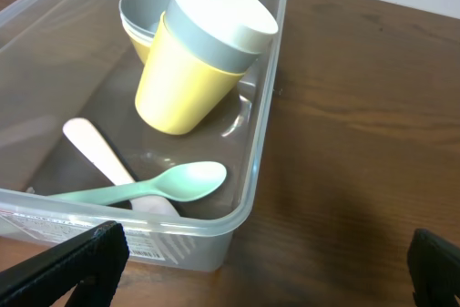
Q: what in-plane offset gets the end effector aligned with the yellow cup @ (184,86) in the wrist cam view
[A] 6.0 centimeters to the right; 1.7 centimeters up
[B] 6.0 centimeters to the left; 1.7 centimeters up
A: [B] 6.0 centimeters to the left; 1.7 centimeters up
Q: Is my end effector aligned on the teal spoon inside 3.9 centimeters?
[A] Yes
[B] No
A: [B] No
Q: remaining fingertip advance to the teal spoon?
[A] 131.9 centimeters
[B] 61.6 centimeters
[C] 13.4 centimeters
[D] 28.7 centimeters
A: [C] 13.4 centimeters
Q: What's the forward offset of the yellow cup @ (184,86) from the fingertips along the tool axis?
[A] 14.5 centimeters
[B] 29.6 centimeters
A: [A] 14.5 centimeters
